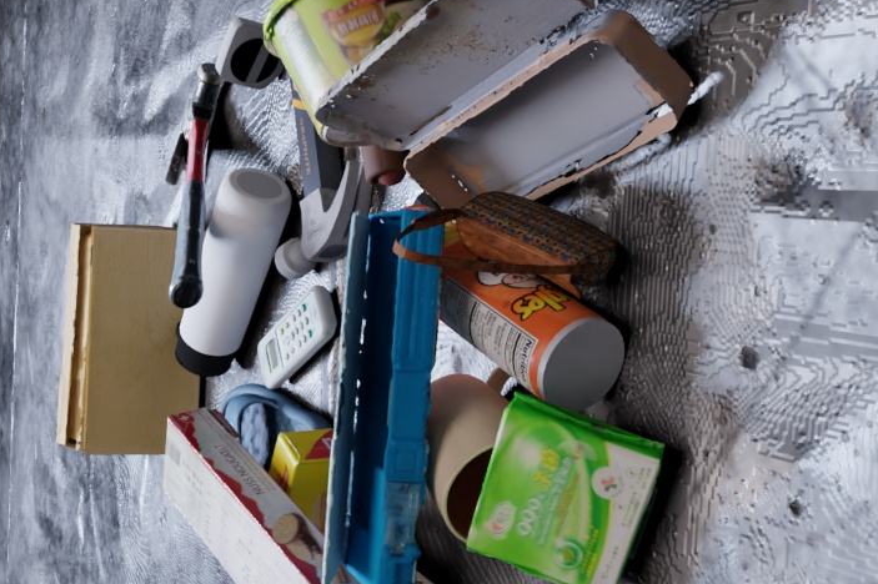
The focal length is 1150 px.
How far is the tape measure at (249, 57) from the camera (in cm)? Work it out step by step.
Edges: (250, 19), (250, 87)
Physical size across the view: about 6.5 cm
Apparent size = 87 - 19 = 68 px
Depth = focal length * physical size / apparent size = 1150 * 6.5 / 68 = 109.9 cm
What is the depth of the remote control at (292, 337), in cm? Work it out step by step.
Edges: (259, 372), (333, 301)
Physical size across the view: about 9.3 cm
Apparent size = sqrt((333 - 259)^2 + (372 - 301)^2) = 103 px
Depth = focal length * physical size / apparent size = 1150 * 9.3 / 103 = 103.8 cm
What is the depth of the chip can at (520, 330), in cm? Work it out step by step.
Edges: (442, 267), (611, 389)
Physical size across the view: about 14.0 cm
Apparent size = sqrt((611 - 442)^2 + (389 - 267)^2) = 208 px
Depth = focal length * physical size / apparent size = 1150 * 14.0 / 208 = 77.4 cm
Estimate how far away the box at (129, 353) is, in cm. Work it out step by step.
Edges: (138, 226), (126, 455)
Physical size across the view: about 25.4 cm
Apparent size = sqrt((138 - 126)^2 + (455 - 226)^2) = 229 px
Depth = focal length * physical size / apparent size = 1150 * 25.4 / 229 = 127.6 cm
